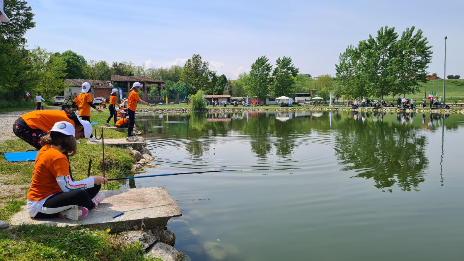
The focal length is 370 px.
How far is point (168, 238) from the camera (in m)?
5.121
